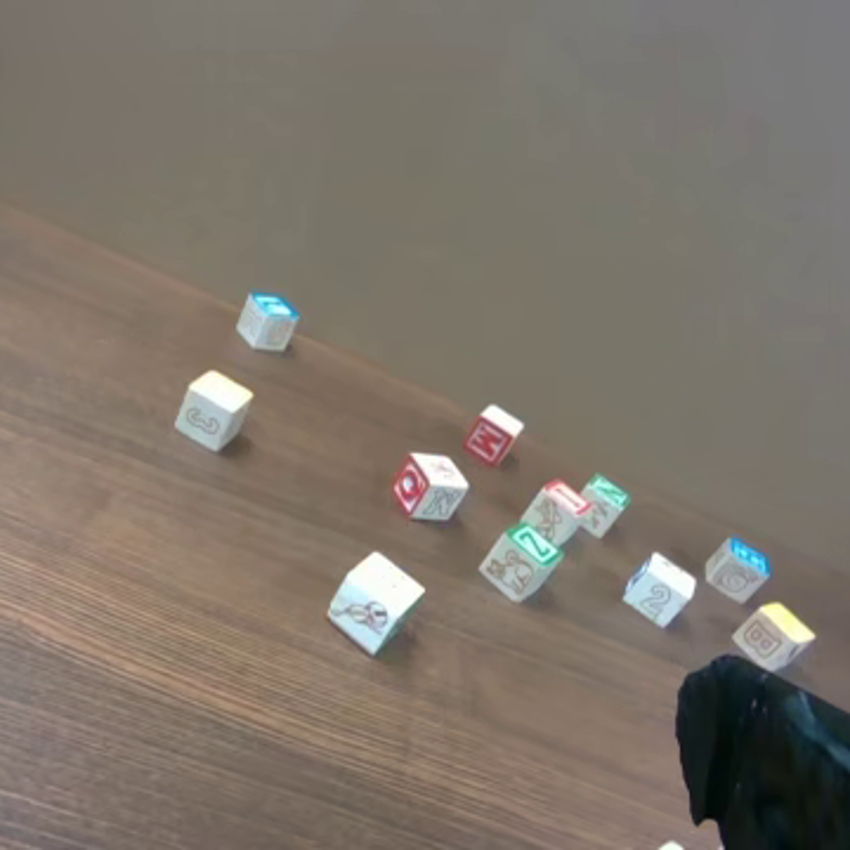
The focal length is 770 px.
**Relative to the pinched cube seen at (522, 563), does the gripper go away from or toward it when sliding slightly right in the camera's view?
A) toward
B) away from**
A) toward

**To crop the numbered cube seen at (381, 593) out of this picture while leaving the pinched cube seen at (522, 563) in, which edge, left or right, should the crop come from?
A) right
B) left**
B) left

